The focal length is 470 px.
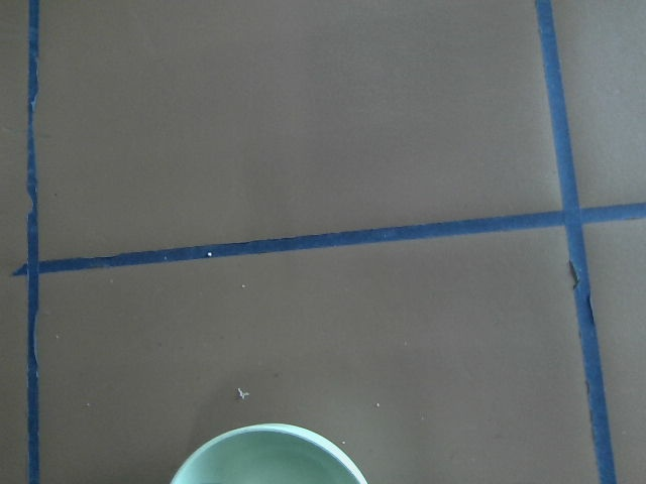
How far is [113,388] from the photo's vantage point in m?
0.351

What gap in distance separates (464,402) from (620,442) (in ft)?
0.319

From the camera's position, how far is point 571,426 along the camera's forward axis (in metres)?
0.299

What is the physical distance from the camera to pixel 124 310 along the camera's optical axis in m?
0.355

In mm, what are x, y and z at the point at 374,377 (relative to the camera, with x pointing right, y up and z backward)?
(35, -95, -321)

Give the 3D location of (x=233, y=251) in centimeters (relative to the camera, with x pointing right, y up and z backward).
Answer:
(-6.7, -0.8, -34.5)

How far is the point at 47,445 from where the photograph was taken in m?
0.356

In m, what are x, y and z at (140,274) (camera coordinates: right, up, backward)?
(-0.140, -0.026, -0.355)

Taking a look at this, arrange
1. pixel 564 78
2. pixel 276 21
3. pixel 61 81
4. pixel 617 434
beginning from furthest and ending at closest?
pixel 61 81 → pixel 276 21 → pixel 564 78 → pixel 617 434

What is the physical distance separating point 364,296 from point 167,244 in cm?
15.4

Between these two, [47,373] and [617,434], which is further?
[47,373]

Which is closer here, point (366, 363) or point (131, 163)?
point (366, 363)

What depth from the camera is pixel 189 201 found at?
35.4 cm

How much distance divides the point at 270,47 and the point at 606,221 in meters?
0.266

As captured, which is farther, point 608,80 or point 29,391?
point 29,391

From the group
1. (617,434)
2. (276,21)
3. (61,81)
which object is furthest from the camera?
(61,81)

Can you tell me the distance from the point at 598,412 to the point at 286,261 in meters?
0.227

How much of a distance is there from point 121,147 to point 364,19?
0.210 m

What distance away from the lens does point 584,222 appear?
1.008 feet

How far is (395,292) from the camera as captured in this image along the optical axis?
0.324 metres

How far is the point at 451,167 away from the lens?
0.324 meters

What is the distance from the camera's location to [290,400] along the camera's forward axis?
329mm

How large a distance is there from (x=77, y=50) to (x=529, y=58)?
1.146 feet
